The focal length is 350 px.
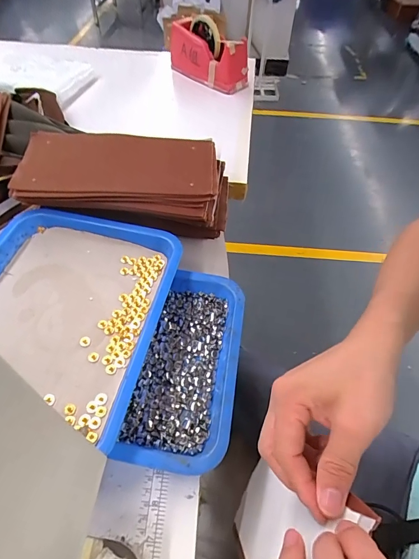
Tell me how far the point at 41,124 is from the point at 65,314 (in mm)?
363

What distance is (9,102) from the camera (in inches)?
23.14

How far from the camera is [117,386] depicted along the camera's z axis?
1.130ft

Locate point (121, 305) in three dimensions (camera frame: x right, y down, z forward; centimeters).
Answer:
(-10.1, 3.0, 40.0)

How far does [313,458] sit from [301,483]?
41 millimetres

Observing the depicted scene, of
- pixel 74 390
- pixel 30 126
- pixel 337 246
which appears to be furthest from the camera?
pixel 337 246

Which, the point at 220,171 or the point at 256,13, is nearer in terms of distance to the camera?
the point at 220,171

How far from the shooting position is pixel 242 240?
230.0 centimetres

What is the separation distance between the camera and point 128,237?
0.447 meters

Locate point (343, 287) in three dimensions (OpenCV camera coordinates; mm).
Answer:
(563, 32, 1462)

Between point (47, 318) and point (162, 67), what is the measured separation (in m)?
0.722

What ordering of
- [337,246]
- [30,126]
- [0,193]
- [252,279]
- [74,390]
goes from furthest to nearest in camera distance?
[337,246] → [252,279] → [30,126] → [0,193] → [74,390]

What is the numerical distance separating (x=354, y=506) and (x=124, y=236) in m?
0.363

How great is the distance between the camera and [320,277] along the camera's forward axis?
1.452 metres

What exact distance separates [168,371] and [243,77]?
2.156 feet

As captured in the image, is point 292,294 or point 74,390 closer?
point 74,390

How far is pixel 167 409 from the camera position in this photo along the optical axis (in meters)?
0.360

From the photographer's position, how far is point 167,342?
404 millimetres

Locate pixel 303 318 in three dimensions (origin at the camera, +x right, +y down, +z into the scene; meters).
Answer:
(0.420, 0.176, 1.545)

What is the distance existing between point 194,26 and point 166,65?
0.117 meters

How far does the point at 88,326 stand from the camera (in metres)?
0.381

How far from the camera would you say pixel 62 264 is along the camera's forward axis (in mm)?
431

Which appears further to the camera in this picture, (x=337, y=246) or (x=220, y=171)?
(x=337, y=246)
